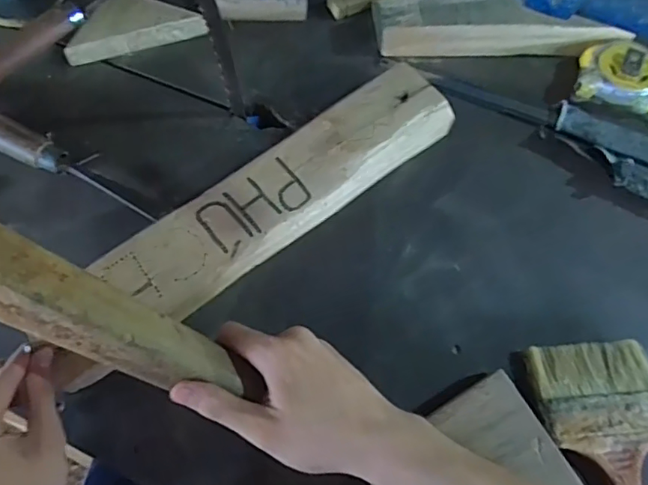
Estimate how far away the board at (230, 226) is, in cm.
46.2
